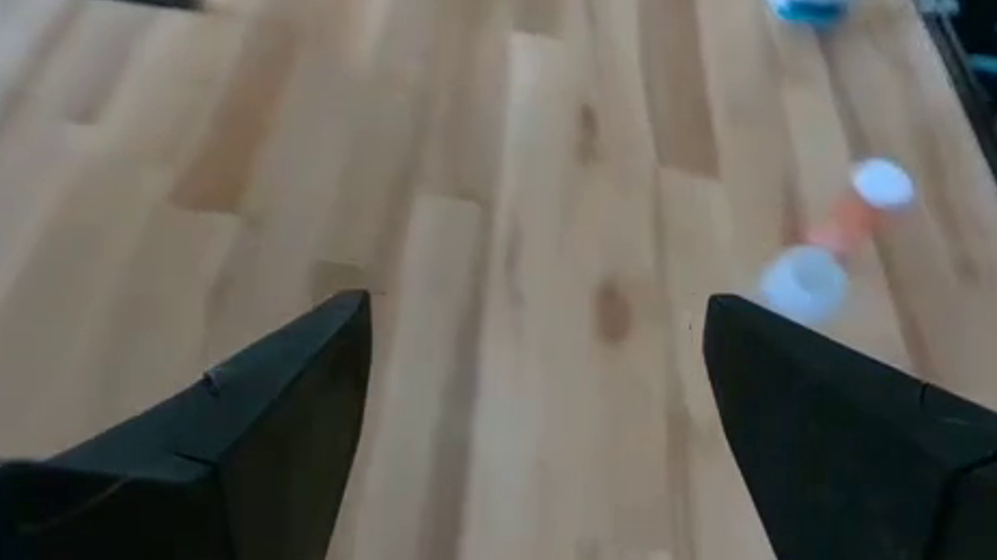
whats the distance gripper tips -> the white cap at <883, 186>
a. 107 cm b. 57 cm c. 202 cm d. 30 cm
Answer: d. 30 cm
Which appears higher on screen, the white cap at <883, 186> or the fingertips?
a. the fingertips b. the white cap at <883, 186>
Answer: b. the white cap at <883, 186>
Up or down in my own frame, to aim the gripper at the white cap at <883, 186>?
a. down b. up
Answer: a. down
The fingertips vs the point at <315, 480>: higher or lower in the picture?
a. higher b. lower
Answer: a. higher
